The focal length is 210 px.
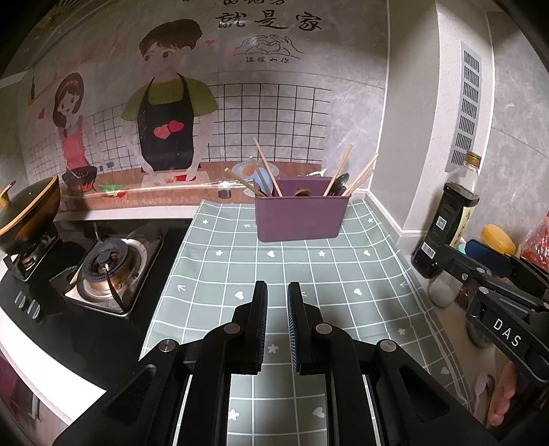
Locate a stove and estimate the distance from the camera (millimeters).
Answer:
(113,264), 310 millimeters

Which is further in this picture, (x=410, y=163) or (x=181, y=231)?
(x=181, y=231)

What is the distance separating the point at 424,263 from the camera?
35.5cm

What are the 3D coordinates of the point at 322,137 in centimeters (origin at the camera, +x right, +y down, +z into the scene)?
(11.5, -23.0, 46.9)

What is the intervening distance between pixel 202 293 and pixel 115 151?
490 millimetres

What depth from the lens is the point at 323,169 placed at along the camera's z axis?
52.0 cm

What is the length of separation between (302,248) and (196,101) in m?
0.41

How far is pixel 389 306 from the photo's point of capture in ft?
1.00

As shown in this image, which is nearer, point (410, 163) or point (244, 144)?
point (410, 163)

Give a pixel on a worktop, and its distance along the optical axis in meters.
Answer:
(377, 277), 0.363 meters

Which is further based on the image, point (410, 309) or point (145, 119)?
point (145, 119)

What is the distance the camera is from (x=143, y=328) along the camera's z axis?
0.809 ft

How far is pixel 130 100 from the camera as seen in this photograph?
0.37 metres

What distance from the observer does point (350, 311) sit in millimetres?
303

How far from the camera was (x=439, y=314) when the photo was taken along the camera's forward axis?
11.04 inches

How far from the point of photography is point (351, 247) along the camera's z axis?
0.43 metres

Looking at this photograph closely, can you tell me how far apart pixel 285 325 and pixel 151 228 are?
1.046ft

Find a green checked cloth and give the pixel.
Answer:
(292,274)

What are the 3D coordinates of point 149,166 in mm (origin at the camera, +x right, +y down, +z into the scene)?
(-347, -178, 485)

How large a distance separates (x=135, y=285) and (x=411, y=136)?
0.60 m
